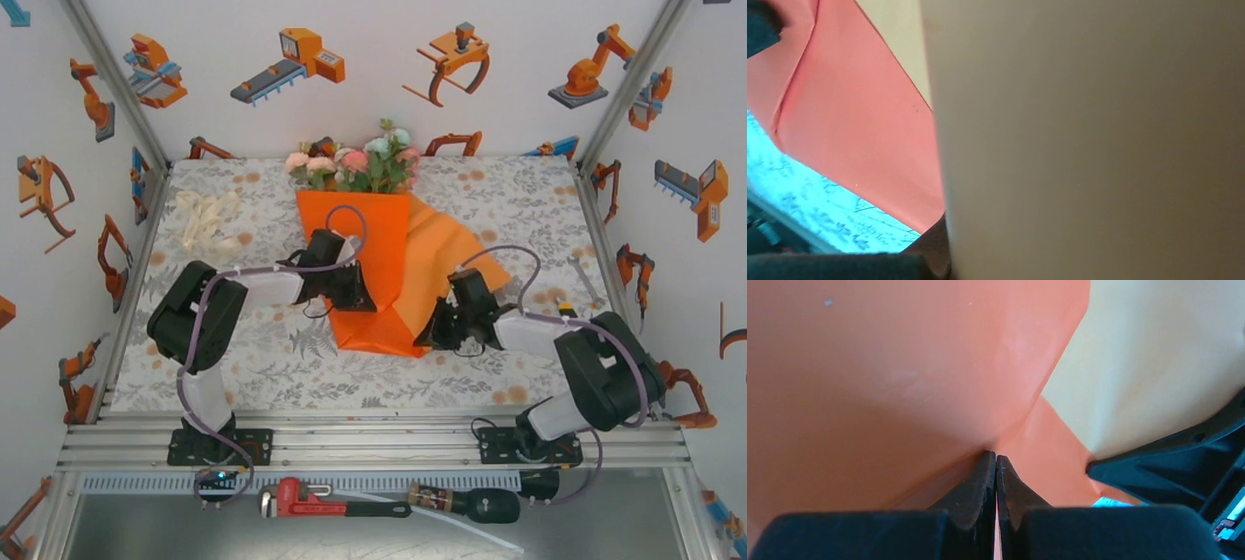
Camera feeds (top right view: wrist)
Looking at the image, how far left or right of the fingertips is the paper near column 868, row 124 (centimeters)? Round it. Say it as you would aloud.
five centimetres to the left
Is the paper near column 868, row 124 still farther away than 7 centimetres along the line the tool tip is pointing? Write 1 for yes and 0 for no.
0
